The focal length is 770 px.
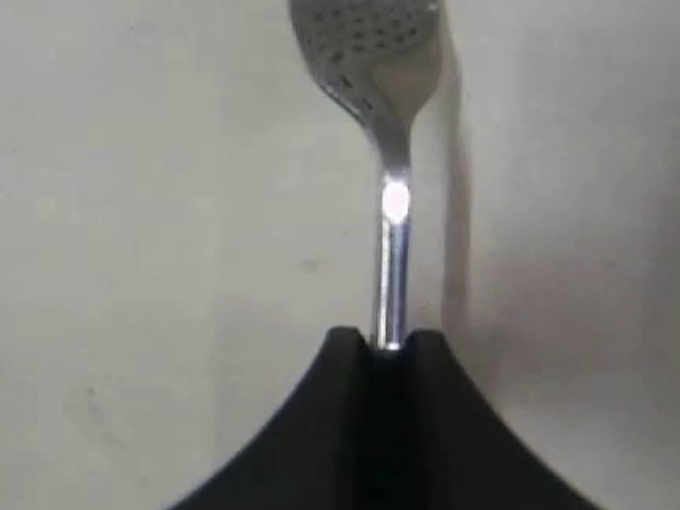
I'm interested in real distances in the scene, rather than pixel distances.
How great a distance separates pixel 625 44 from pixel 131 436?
0.408 ft

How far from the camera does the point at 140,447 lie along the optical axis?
0.169 meters

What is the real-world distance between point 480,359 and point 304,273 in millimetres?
36

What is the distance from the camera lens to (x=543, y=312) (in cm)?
13.1

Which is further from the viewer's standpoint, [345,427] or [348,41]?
[348,41]

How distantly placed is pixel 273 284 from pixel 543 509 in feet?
0.279

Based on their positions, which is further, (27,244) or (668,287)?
(27,244)

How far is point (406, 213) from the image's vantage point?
13.5 cm

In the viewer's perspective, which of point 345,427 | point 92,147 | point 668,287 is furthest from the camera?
point 92,147

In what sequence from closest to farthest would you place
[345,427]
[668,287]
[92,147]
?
[345,427] → [668,287] → [92,147]

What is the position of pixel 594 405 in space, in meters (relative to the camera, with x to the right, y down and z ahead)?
(0.042, 0.025, 0.130)

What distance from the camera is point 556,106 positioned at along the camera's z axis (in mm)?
124

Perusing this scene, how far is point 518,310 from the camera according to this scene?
0.435ft

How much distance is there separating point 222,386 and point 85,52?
2.88 inches

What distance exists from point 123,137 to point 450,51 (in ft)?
0.229

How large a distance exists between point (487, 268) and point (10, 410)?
0.116 metres

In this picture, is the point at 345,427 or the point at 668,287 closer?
the point at 345,427

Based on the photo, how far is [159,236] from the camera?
0.519 ft

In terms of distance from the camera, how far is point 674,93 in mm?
117

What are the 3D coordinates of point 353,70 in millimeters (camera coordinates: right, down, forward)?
(2, -30, 125)

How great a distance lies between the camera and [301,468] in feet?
0.260

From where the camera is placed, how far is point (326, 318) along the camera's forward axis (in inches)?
5.73

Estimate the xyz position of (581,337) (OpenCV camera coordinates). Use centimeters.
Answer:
(4.0, 1.4, 12.9)
